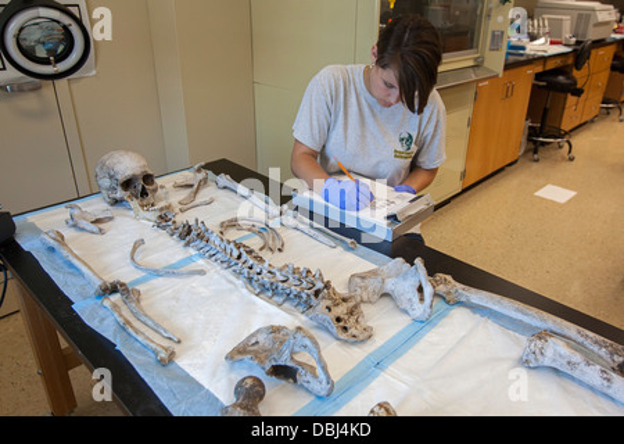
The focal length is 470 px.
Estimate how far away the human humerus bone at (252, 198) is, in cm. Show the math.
Opposite edges: (216, 176), (281, 214)
Physical size ~ 28.3 cm
Size in the image = sqrt((281 - 216)**2 + (214 - 176)**2) = 75 px
Distance from the camera = focal length * physical size / size in the image = 470 * 28.3 / 75 = 177.3 cm
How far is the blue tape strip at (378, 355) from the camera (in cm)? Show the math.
Opposite edges: (311, 415), (451, 305)
Physical size ~ 38.2 cm
Size in the image = sqrt((451 - 311)**2 + (415 - 305)**2) = 178 px
Distance from the camera = focal length * physical size / size in the image = 470 * 38.2 / 178 = 100.9 cm
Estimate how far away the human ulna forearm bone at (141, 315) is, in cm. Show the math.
Opposite edges: (120, 281), (170, 340)
Physical size ~ 19.2 cm
Size in the image = sqrt((170 - 120)**2 + (340 - 281)**2) = 77 px
Distance from the camera = focal length * physical size / size in the image = 470 * 19.2 / 77 = 117.2 cm
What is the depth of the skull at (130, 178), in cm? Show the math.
Opposite edges: (95, 178), (155, 178)
Physical size ~ 21.8 cm
Size in the image = 155 - 95 = 60 px
Distance from the camera = focal length * physical size / size in the image = 470 * 21.8 / 60 = 170.8 cm
